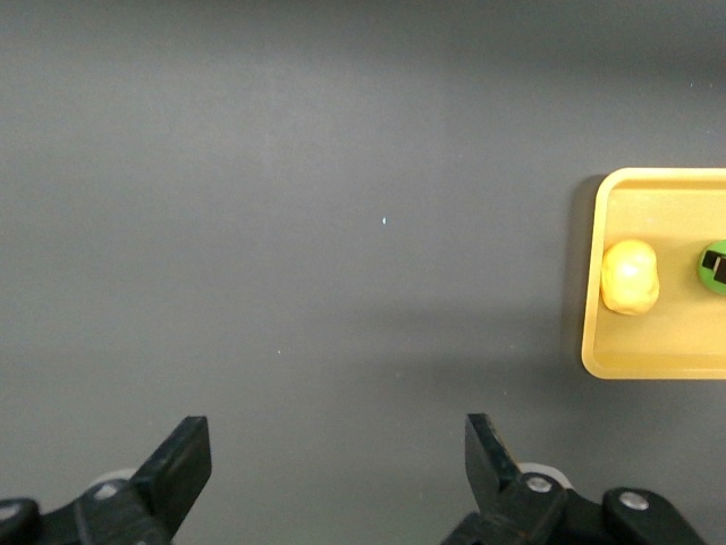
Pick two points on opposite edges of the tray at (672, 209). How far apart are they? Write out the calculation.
Real span ≈ 26.6 cm
Edge pixels: (653, 168), (653, 378)
Apparent span = 378 - 168 = 210 px
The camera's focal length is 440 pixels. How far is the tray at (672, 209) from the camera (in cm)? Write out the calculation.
Depth = focal length · real span / apparent span = 440 · 26.6 / 210 = 55.7 cm
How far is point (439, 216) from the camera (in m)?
0.553
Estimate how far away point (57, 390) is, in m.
0.592
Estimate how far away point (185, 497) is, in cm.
13.1
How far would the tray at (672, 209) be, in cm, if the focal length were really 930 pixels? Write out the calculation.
Depth = focal length · real span / apparent span = 930 · 26.6 / 210 = 117.8 cm
